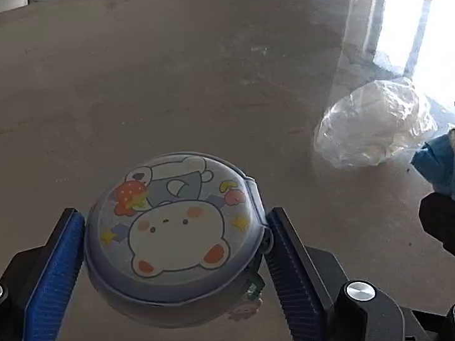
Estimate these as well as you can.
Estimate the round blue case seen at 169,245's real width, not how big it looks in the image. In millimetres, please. 53
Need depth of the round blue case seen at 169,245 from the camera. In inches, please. 4.0
